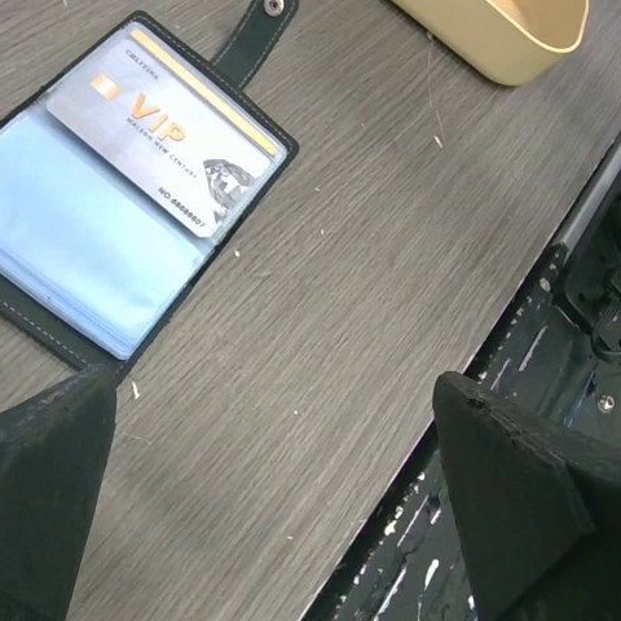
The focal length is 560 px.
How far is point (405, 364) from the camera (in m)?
0.283
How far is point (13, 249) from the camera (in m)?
0.209
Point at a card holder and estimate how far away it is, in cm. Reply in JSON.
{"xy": [32, 220], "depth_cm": 21.5}
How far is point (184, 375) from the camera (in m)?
0.235
